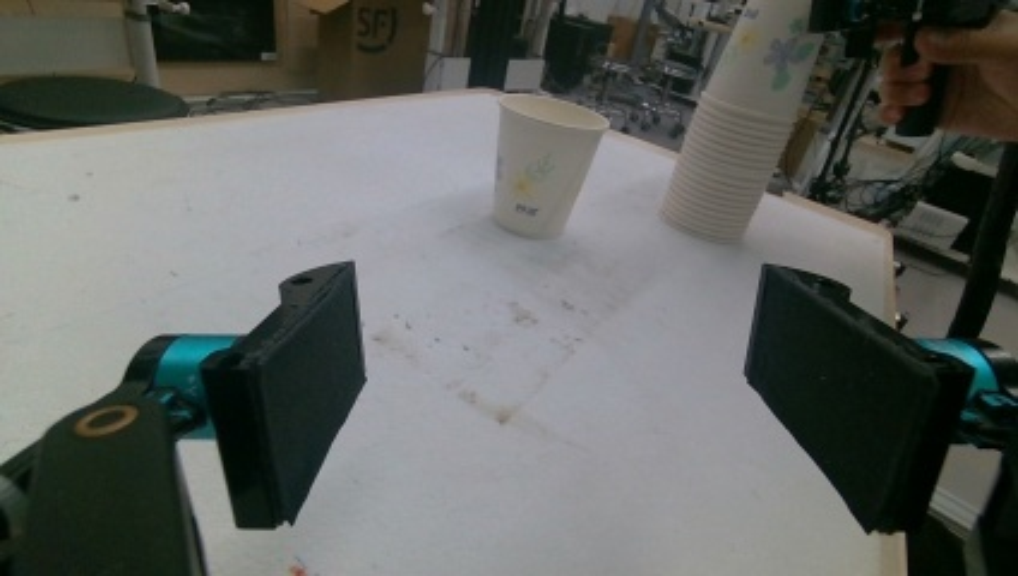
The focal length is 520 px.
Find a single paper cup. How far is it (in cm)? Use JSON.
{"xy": [548, 164], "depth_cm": 32.4}
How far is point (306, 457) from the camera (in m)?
0.08
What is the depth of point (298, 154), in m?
0.40
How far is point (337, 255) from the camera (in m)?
0.29
